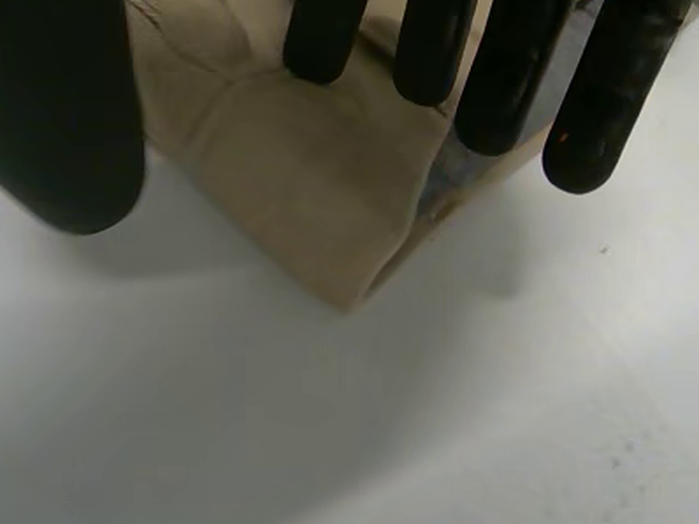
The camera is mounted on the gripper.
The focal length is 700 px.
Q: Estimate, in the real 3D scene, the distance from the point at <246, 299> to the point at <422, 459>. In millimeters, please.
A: 41 mm
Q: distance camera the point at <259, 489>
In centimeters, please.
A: 10.9 cm
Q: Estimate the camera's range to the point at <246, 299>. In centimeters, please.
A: 12.5 cm
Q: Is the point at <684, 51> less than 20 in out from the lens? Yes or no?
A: Yes
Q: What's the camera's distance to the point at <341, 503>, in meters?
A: 0.113 m
